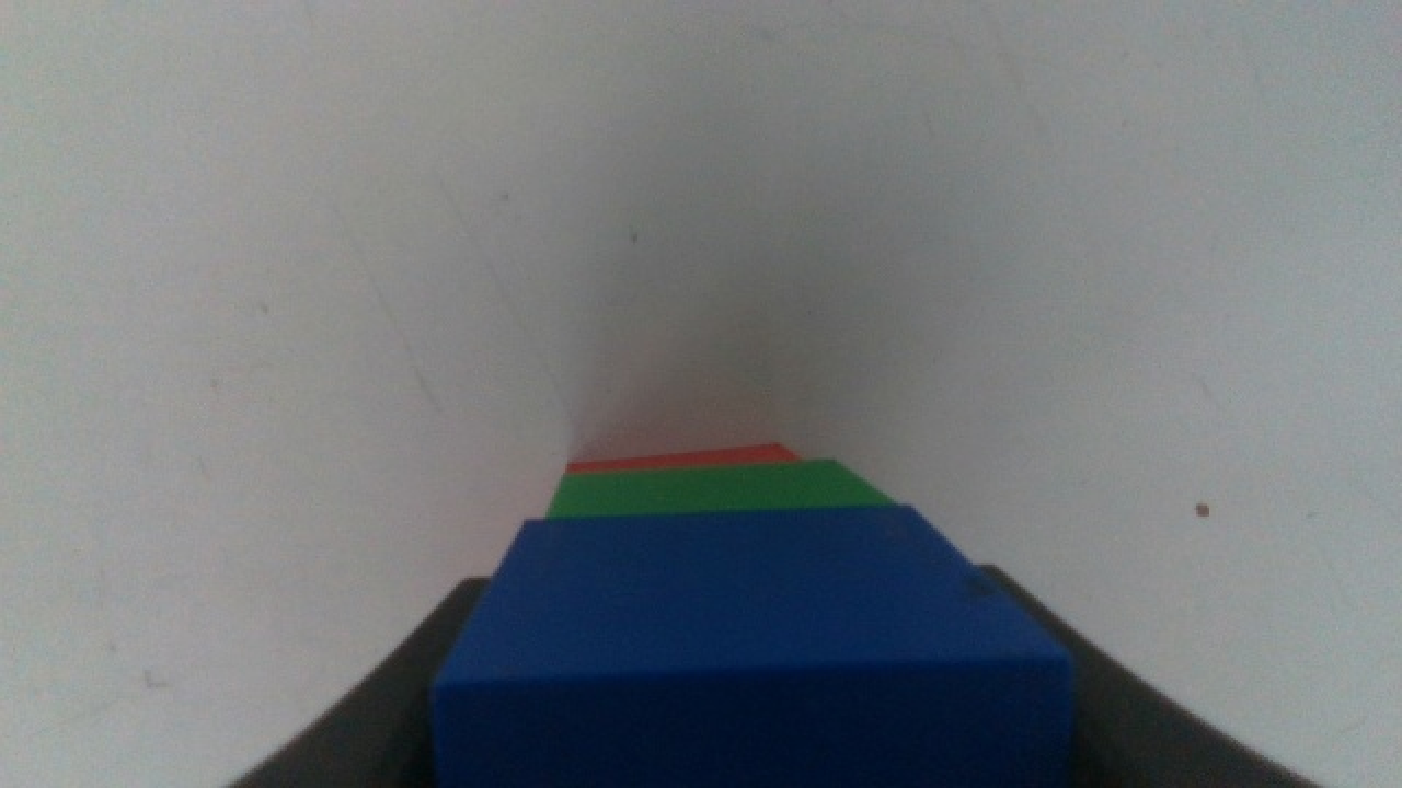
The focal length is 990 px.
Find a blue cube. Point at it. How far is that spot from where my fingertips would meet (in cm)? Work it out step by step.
Where the fingertips would meet: pixel (733, 652), depth ≈ 11.9 cm
Blue cube: pixel (767, 649), depth ≈ 10.6 cm
Ahead = object depth - fingertip depth = 10.6 - 11.9 = -1.3 cm
Right of the fingertips ≈ 0.3 cm
Down from the fingertips ≈ -0.4 cm
Straight-line distance = sqrt(ahead^2 + right^2 + down^2) = sqrt((-1.3)^2 + 0.3^2 + (-0.4)^2) = 1.4 cm
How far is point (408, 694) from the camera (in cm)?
9.0
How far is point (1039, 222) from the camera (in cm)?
23.4
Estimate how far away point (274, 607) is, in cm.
22.0
